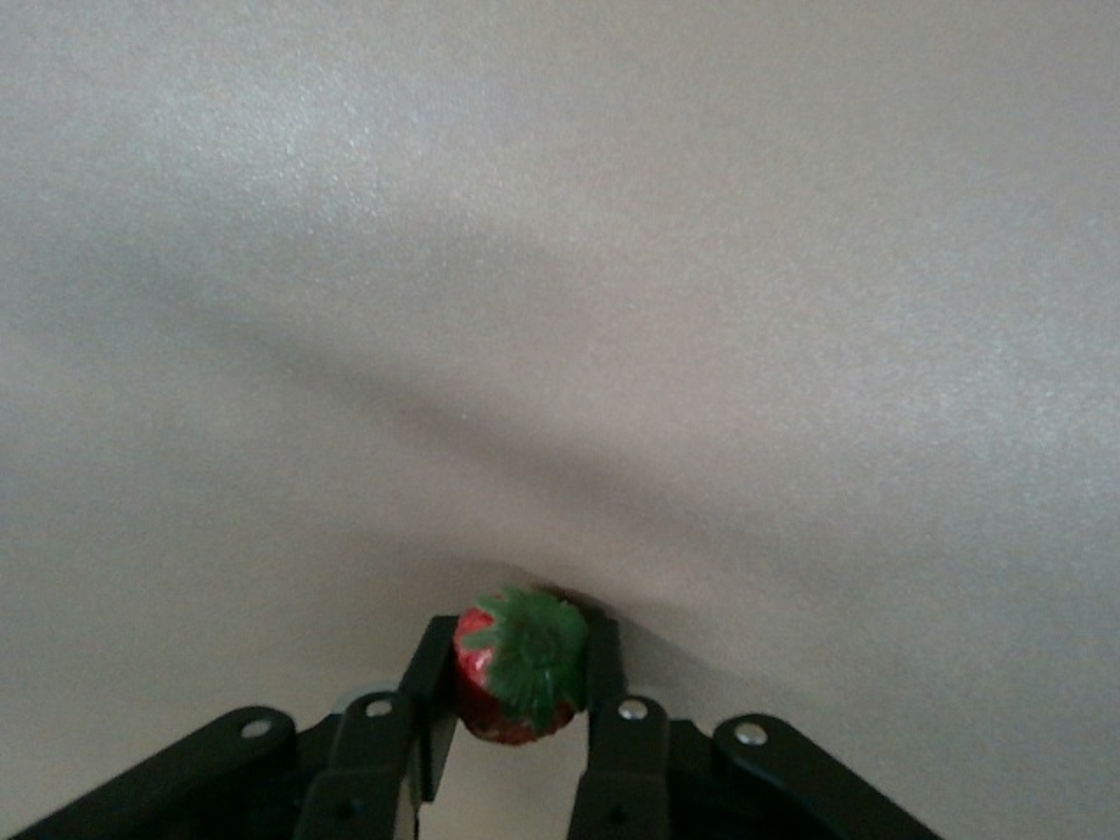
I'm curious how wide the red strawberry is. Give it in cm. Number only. 2.6
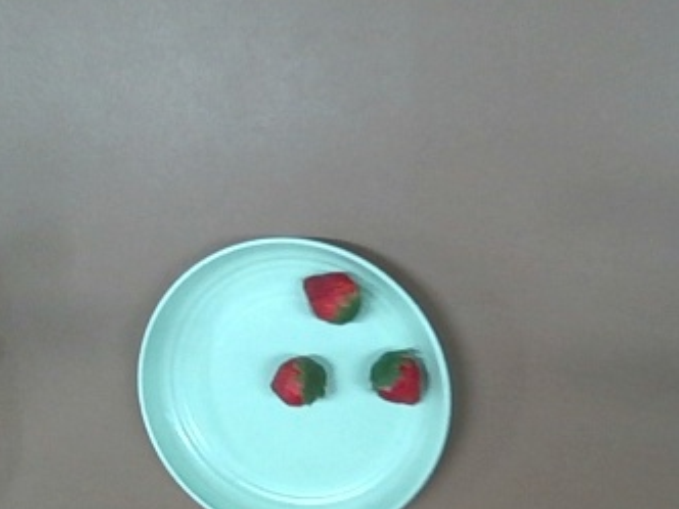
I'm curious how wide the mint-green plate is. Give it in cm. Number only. 19.9
